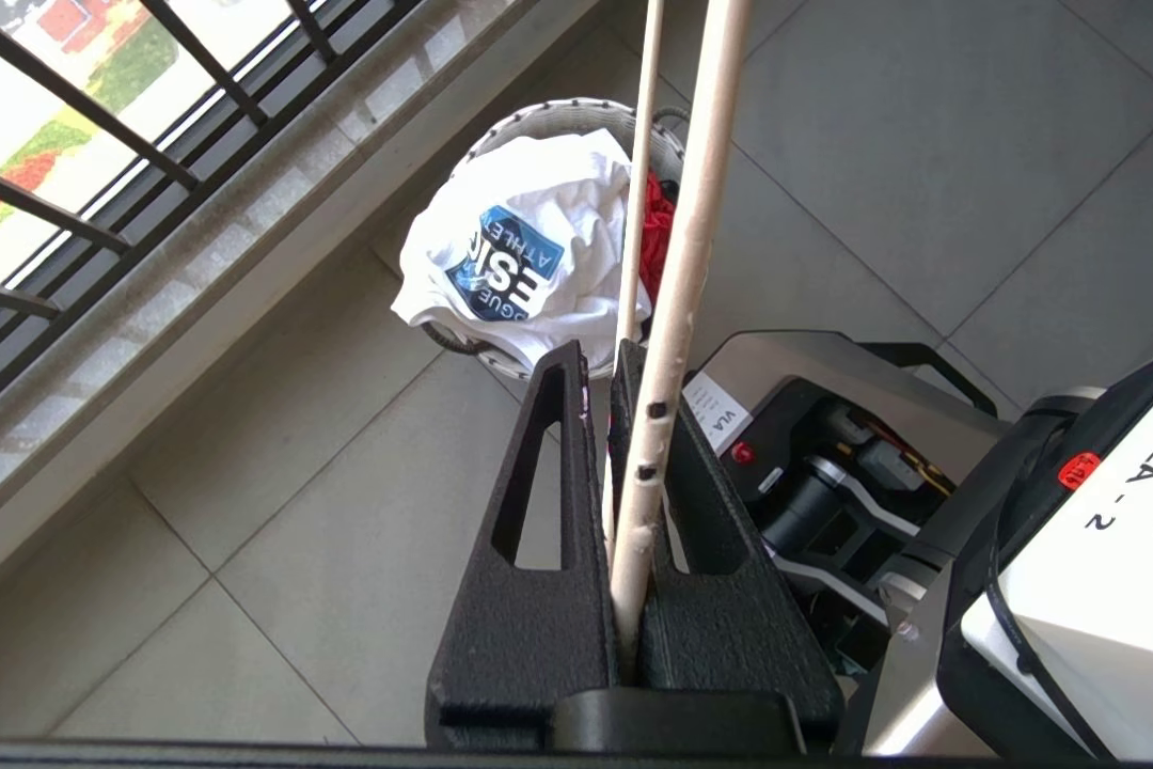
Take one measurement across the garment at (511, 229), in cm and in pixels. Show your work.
Physical size ≈ 25.6 cm
Opposite edges: (501, 348), (520, 138)
Size in pixels = √((520 - 501)² + (348 - 138)²) = 211 px
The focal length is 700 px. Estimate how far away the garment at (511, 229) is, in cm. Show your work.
Depth = focal length · physical size / size in pixels = 700 · 25.6 / 211 = 84.9 cm
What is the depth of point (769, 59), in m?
1.231
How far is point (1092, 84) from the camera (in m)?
1.218
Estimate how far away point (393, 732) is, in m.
1.183
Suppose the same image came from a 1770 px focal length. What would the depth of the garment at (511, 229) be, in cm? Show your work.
Depth = focal length · physical size / size in pixels = 1770 · 25.6 / 211 = 214.7 cm
